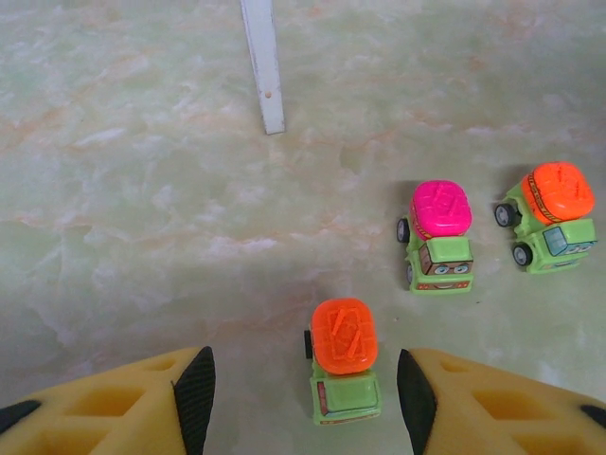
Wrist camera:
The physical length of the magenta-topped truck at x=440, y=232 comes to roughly 5.5 cm.
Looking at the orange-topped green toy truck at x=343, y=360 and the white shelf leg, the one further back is the white shelf leg.
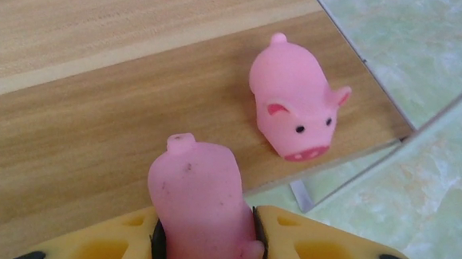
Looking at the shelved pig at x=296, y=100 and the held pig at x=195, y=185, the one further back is the shelved pig.
